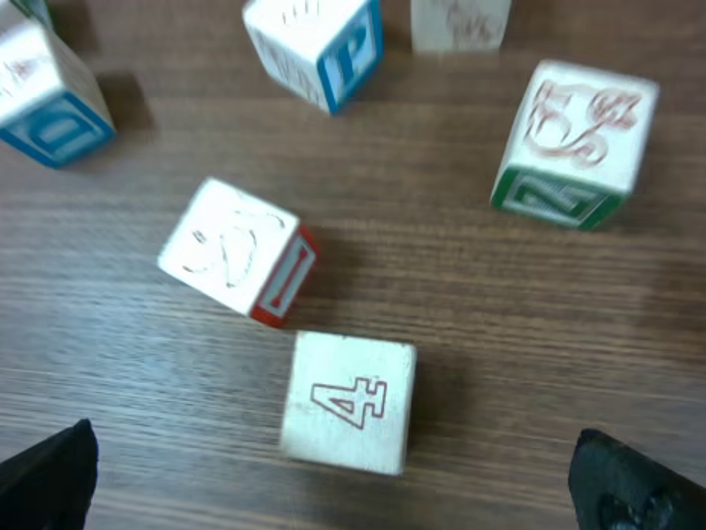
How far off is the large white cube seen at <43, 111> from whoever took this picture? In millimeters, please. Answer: 160 mm
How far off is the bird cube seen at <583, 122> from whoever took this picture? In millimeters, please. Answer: 123 mm
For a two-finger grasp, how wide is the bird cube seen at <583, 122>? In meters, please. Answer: 0.031 m
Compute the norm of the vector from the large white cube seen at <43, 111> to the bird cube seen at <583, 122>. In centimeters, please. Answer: 16.3 cm
